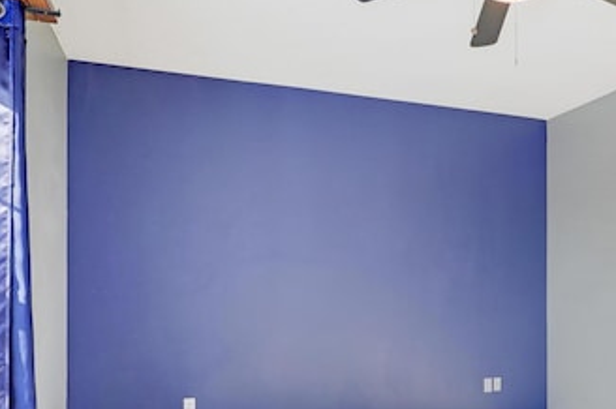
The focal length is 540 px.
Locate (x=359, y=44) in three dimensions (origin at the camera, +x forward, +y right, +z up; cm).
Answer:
(338, 33, 95)

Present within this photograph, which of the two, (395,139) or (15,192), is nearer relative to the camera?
(15,192)

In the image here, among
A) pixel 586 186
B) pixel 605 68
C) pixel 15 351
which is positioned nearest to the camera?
pixel 15 351

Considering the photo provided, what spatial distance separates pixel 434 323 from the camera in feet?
13.9

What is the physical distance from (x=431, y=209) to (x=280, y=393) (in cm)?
188

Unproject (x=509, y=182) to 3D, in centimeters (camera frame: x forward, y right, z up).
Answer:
(455, 176, 18)

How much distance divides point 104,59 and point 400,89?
6.68 ft

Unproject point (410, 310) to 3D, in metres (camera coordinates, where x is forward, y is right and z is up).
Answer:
(4.21, 0.83, -0.86)

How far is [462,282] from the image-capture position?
4.34 m

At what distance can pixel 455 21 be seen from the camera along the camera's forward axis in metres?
3.04

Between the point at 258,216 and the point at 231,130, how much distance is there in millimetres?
642

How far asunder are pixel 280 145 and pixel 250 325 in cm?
134

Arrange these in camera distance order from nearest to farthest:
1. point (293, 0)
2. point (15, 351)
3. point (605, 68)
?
point (15, 351)
point (293, 0)
point (605, 68)

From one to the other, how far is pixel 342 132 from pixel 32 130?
209 centimetres

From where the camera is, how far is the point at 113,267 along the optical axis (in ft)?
12.4

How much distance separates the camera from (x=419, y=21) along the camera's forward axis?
3.05m

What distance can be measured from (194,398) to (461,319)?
7.09 feet

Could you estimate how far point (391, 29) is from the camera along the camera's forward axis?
3157mm

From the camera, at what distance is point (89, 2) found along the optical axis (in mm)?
3097

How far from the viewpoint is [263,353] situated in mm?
3897

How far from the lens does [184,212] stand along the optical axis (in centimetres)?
394

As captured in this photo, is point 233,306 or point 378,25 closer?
point 378,25

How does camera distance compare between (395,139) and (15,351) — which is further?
(395,139)
